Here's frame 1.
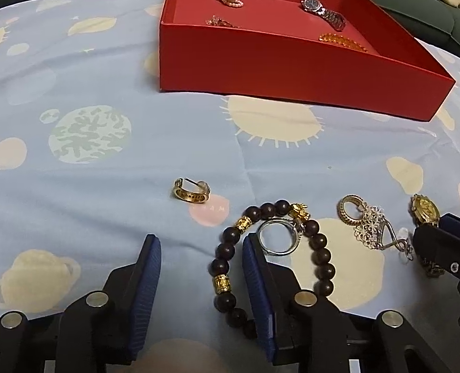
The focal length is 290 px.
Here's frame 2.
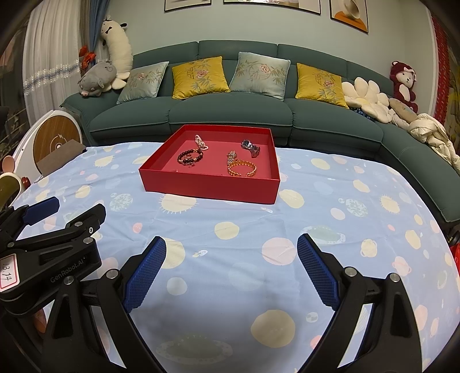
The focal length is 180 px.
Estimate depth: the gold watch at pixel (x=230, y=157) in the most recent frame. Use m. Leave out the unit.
0.395

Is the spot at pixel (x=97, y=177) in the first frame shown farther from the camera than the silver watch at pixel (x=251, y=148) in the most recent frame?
No.

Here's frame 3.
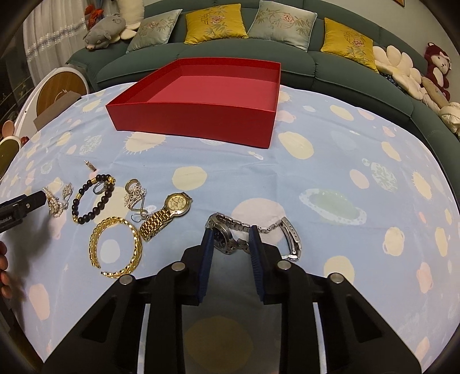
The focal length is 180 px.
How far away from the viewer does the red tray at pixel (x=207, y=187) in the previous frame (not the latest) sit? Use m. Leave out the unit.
0.287

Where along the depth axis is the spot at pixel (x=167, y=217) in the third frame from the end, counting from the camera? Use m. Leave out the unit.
0.136

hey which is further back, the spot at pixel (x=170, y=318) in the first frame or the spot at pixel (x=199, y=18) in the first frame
spot at pixel (x=199, y=18) in the first frame

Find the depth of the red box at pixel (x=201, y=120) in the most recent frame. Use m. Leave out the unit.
0.189

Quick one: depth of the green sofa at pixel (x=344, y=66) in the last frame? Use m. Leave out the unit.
0.624

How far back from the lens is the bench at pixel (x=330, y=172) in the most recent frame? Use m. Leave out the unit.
0.178

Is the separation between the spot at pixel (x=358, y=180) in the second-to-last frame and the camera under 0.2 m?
No.

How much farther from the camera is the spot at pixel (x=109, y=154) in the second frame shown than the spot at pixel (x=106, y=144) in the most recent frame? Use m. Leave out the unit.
0.225

